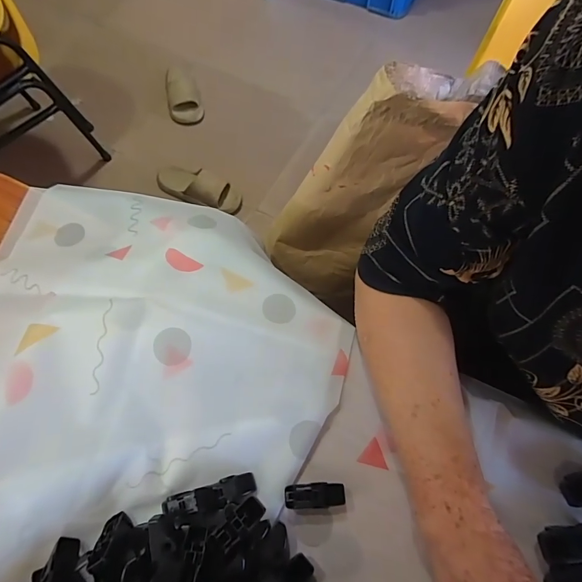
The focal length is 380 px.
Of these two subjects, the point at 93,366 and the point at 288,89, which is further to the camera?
the point at 288,89

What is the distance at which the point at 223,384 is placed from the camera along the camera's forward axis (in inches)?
12.59

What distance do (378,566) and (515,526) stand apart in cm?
11.4

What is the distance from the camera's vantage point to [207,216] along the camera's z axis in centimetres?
43.2

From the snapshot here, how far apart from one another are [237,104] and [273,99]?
0.417ft

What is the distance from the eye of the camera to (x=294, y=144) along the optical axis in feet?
4.585

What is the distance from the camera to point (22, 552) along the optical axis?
10.07 inches

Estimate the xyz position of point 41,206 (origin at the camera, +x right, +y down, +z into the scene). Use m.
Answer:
(-0.278, -0.092, 0.428)

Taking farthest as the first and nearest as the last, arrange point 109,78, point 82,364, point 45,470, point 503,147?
1. point 109,78
2. point 82,364
3. point 45,470
4. point 503,147

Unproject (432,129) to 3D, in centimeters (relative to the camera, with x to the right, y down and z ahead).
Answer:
(15.2, -17.2, 42.9)

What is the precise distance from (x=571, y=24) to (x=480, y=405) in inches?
10.80

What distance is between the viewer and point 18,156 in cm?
111.7

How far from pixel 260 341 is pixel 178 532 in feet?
0.534

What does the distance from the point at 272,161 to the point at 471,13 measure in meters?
0.952

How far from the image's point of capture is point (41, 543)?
26.2cm

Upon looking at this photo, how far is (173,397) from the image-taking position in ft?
1.007

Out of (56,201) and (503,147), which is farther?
(56,201)

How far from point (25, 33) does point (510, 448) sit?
1232mm

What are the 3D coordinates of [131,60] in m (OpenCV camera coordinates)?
(-0.570, -0.813, 1.424)

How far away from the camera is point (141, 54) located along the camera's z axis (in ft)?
4.729

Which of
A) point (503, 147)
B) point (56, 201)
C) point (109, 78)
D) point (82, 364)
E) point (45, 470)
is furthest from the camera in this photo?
point (109, 78)

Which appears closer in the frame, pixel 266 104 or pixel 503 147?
pixel 503 147

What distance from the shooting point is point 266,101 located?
4.589 ft
